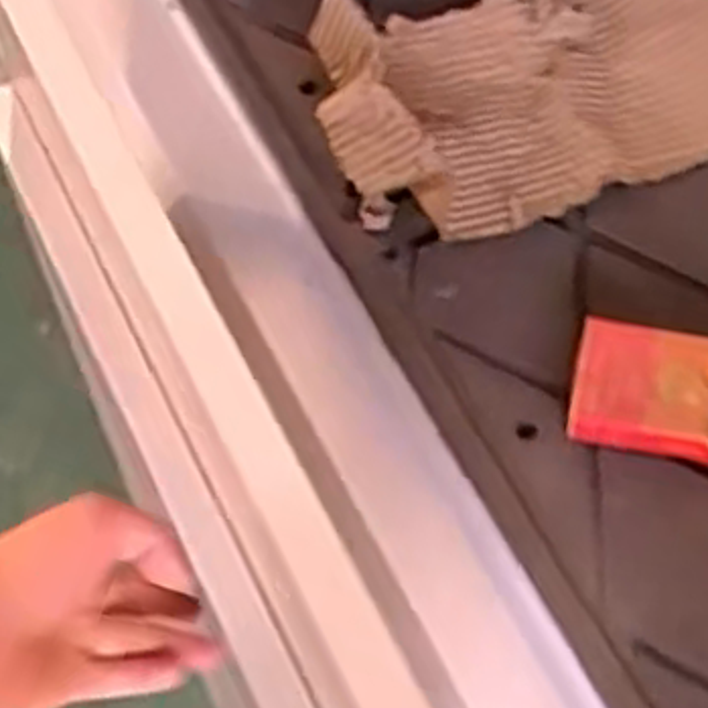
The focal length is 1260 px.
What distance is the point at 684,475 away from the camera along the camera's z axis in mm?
592

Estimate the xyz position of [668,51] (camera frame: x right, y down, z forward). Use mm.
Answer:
(175, -168, 678)

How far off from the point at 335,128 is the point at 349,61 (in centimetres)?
3.8

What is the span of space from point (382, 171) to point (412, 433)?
13.6 centimetres

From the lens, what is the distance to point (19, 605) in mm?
549

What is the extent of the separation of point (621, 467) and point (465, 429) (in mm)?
78

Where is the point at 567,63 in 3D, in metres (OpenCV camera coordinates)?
(0.119, -0.163, 0.689)

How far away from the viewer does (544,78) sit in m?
0.690

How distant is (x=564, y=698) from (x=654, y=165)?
0.921 ft

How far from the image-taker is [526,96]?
68.9 centimetres

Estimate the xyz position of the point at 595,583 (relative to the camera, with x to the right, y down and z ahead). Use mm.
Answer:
(110, 104, 577)

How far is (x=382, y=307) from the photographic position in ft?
2.113

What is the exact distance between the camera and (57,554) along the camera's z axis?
0.551 meters

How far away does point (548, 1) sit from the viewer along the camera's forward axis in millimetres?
702

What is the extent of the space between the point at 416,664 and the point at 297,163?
0.270 meters

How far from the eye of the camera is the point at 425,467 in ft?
2.089

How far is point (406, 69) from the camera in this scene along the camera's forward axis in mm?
693

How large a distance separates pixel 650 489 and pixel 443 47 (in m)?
0.273
